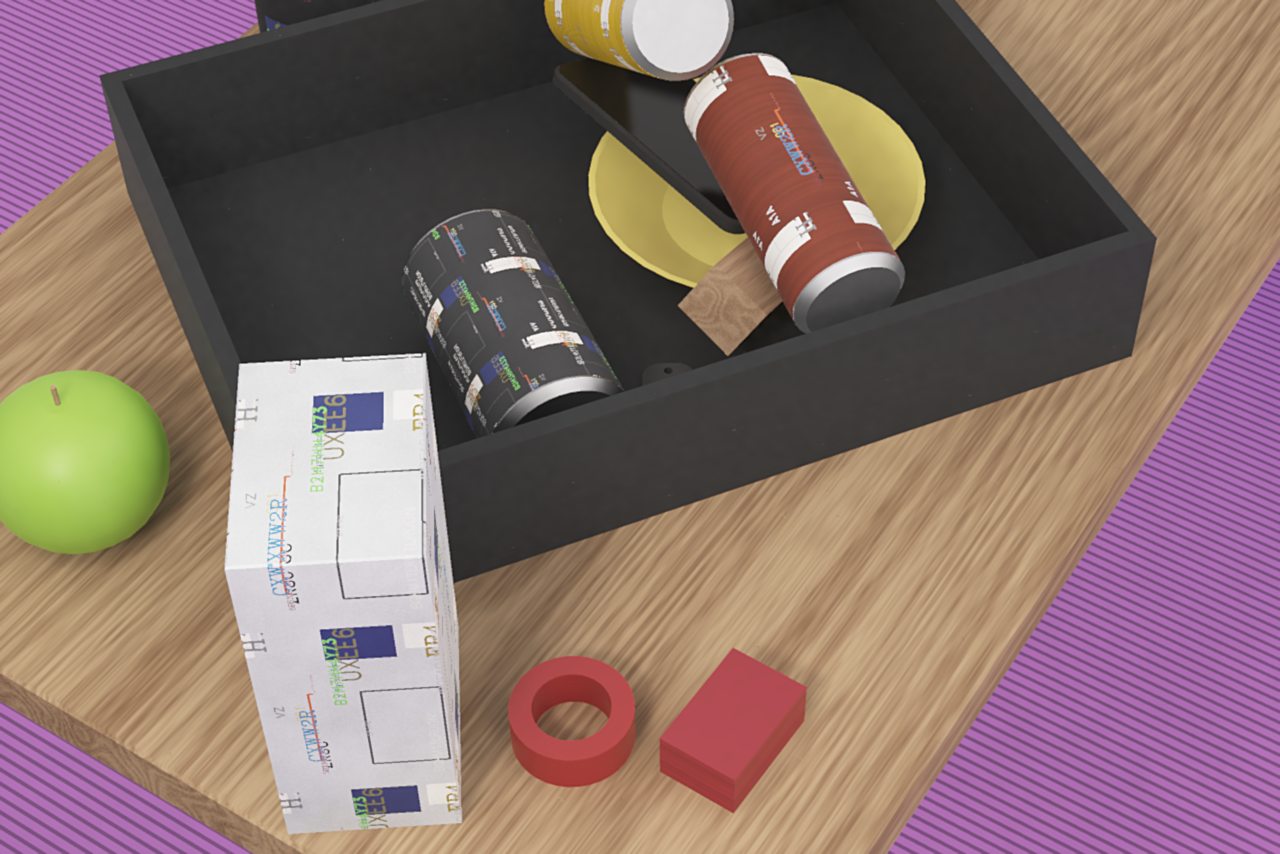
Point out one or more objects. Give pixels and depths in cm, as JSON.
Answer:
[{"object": "can", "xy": [792, 193], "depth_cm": 98.3}]

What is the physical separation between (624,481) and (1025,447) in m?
0.186

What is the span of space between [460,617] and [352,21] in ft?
1.064

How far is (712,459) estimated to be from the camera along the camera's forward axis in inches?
38.40

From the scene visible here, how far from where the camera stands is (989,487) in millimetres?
995

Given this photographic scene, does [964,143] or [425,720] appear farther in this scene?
[964,143]

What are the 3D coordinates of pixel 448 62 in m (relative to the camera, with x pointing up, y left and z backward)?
(0.185, 0.097, -1.146)

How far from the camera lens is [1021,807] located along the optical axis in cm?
196.2

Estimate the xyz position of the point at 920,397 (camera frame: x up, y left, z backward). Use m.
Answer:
(0.013, -0.125, -1.004)

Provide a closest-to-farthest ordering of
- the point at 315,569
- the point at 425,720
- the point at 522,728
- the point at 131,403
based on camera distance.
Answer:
the point at 315,569 < the point at 425,720 < the point at 522,728 < the point at 131,403

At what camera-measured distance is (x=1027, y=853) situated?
1931 millimetres

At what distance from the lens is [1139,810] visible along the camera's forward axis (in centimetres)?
195.8

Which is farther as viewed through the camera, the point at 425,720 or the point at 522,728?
the point at 522,728

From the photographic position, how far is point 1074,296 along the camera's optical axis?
99.8 centimetres

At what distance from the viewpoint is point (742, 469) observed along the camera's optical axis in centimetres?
98.9

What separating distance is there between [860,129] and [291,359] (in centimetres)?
30.6

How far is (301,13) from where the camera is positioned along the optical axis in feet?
3.727

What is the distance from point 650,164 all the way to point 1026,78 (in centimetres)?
23.3
